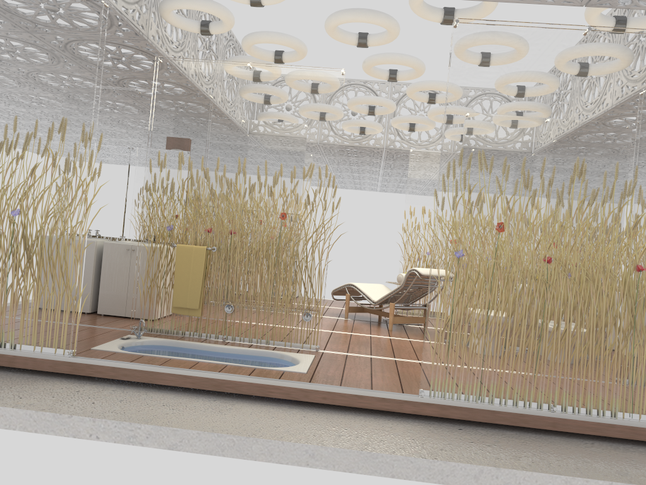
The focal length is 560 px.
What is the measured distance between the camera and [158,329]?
17.3ft

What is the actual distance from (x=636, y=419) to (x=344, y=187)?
45.4 ft

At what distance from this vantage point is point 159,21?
5676 millimetres

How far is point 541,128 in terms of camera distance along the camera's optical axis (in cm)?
377

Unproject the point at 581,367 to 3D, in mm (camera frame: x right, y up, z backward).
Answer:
(1727, -831, -3731)

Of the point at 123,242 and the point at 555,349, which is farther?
the point at 123,242

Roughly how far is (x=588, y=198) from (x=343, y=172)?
10188 millimetres

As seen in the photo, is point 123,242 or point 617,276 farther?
point 123,242

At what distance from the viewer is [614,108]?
374 cm

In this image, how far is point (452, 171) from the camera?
3.82m

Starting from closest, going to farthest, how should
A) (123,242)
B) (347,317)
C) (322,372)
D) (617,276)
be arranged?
(617,276) < (322,372) < (123,242) < (347,317)

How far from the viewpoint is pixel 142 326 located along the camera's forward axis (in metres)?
4.88

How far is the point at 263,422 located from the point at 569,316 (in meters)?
2.14

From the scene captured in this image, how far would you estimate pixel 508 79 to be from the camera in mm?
3795

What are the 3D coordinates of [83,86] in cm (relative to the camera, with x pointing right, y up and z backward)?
(-173, 113, -404)

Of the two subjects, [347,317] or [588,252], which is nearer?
[588,252]

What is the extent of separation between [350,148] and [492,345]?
701cm

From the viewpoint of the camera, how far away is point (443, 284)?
381 cm

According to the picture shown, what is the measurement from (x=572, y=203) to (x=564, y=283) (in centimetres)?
54

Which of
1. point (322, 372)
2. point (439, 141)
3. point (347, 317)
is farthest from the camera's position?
point (439, 141)

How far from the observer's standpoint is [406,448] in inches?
130

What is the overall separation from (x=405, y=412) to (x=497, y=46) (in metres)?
2.58

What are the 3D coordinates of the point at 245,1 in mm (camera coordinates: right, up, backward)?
(-672, 2076, -4827)
